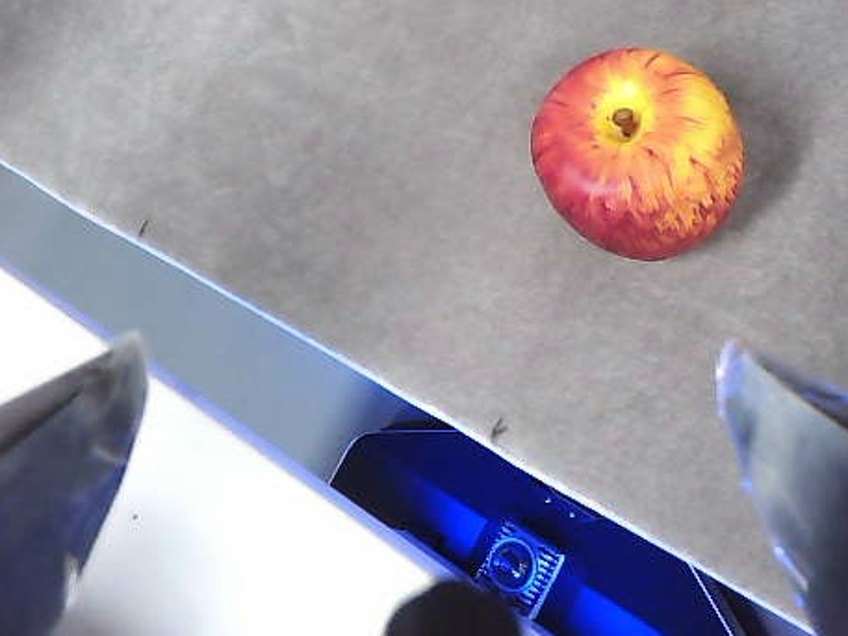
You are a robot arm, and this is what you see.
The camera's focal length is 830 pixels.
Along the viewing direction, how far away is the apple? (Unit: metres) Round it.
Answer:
Looks like 0.27 m.
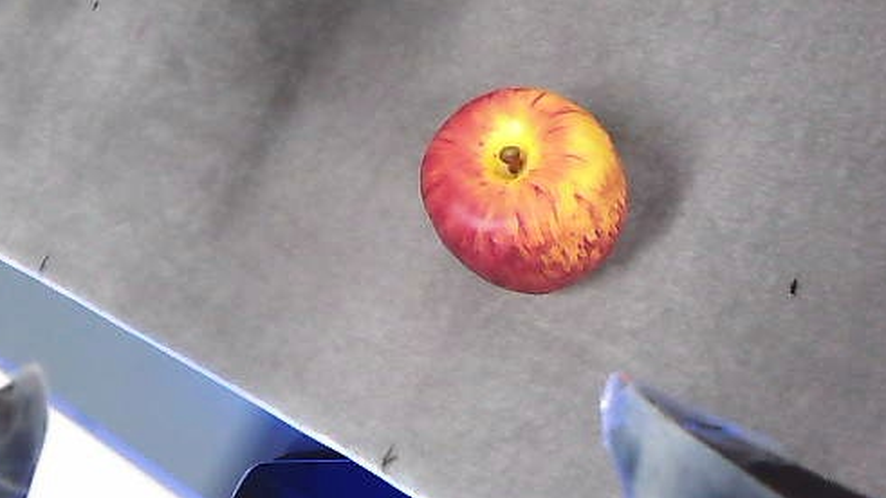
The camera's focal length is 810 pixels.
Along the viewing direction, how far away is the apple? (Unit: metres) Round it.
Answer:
Looks like 0.27 m.
